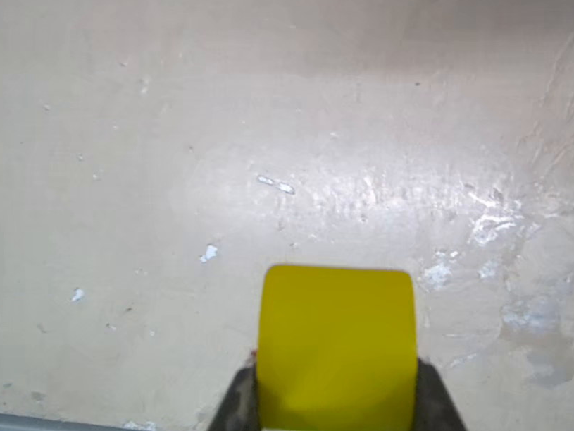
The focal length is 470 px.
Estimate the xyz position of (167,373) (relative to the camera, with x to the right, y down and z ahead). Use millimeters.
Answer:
(-61, 75, 277)

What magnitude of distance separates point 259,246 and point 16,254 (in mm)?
132

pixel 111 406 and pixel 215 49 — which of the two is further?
pixel 111 406

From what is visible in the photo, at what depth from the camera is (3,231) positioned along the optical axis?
0.864ft

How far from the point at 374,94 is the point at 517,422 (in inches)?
6.44

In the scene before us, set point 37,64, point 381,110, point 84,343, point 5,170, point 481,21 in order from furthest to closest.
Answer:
point 84,343 → point 5,170 → point 37,64 → point 381,110 → point 481,21

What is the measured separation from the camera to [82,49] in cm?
20.9

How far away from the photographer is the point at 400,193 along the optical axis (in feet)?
0.658

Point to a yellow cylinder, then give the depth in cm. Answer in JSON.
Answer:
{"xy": [336, 343], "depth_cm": 9.3}

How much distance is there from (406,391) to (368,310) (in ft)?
0.048

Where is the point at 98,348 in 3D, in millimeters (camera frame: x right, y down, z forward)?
(-98, 63, 282)

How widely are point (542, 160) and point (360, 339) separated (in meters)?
0.130

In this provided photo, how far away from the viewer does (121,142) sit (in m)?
0.224

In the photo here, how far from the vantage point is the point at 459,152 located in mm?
186

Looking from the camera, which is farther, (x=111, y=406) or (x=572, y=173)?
(x=111, y=406)

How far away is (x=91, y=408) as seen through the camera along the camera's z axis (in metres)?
0.303

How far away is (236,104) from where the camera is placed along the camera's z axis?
0.202m

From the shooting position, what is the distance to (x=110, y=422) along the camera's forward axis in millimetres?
303
